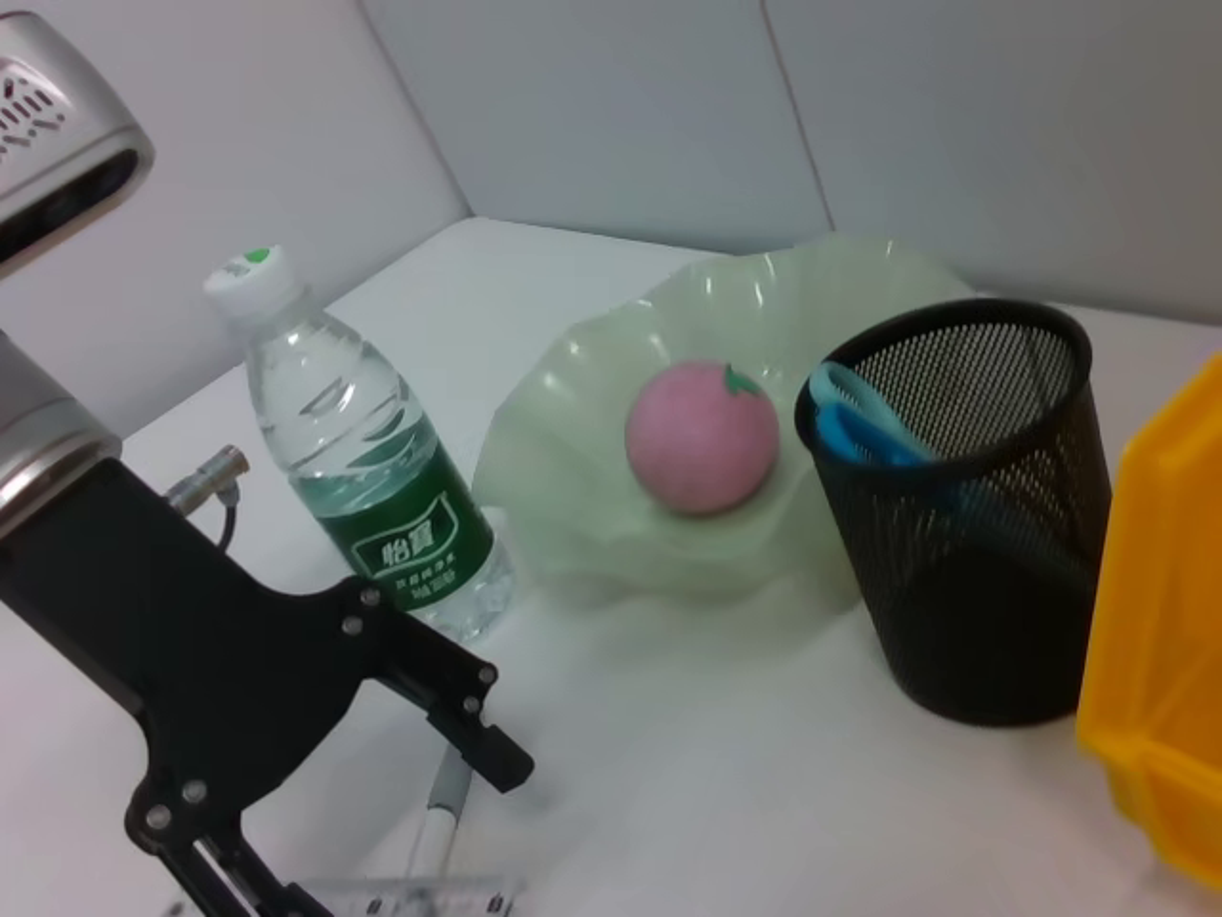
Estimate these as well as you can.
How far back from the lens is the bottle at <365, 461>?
about 0.436 meters
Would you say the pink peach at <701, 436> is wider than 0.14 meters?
no
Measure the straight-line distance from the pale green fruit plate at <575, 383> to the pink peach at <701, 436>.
about 0.100 meters
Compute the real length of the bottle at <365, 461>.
about 0.179 meters
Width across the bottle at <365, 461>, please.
about 0.059 meters
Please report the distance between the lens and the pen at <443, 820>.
about 0.398 meters
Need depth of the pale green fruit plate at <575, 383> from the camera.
about 0.541 meters
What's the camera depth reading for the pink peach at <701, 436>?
about 0.461 meters
